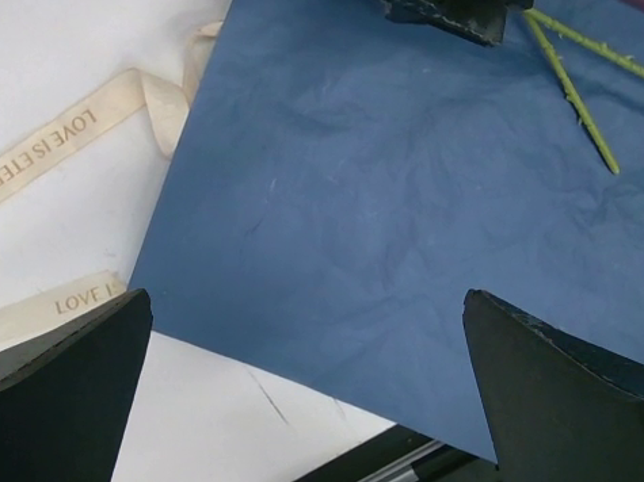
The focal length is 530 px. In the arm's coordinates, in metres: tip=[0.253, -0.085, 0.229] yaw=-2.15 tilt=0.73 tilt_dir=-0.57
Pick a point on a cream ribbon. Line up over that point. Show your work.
Cream ribbon: at (134, 90)
Going straight down, the gripper lands at: (308, 231)
Error right in the picture ≈ -0.113 m
Error up in the picture ≈ 0.094 m
Picture right, in the arm's axes = (cos(yaw), sin(yaw)) = (cos(-2.15), sin(-2.15)) = (-0.547, -0.837)
Picture up, in the arm's axes = (-sin(yaw), cos(yaw)) = (0.837, -0.547)
Move = error right × picture right + error up × picture up = -0.113 × (-0.547, -0.837) + 0.094 × (0.837, -0.547) = (0.140, 0.043) m
Target = tip + move = (0.253, -0.085) + (0.140, 0.043) = (0.393, -0.042) m
Length of the move = √(0.140² + 0.043²) = 0.146 m
Lined up before moving (within 0.02 m)? 0.146 ≥ 0.02, so no
